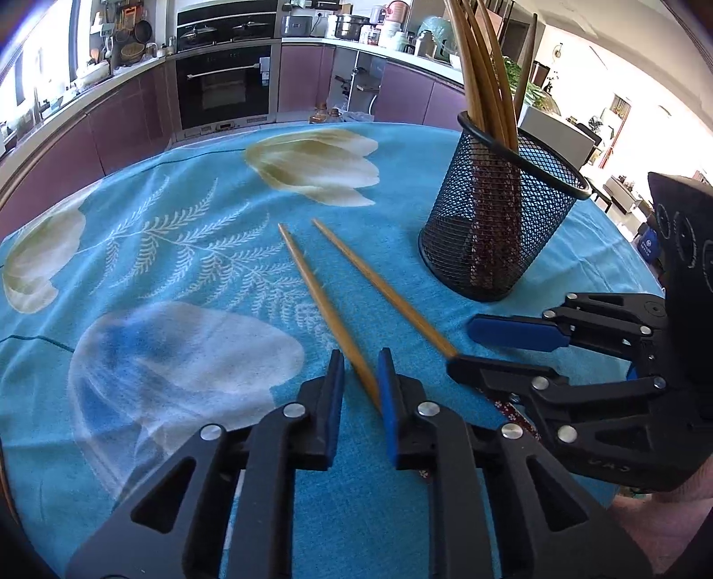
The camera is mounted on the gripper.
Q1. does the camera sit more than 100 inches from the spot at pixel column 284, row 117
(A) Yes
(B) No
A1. (B)

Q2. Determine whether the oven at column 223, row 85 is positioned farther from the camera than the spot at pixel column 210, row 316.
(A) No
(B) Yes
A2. (B)

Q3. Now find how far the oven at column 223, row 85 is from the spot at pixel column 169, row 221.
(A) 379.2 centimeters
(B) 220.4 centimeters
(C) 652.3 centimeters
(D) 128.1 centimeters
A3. (B)

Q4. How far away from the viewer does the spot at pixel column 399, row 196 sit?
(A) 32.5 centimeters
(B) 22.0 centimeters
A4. (B)

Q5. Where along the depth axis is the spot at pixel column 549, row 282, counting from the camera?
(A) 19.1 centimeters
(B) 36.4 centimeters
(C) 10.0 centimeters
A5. (A)

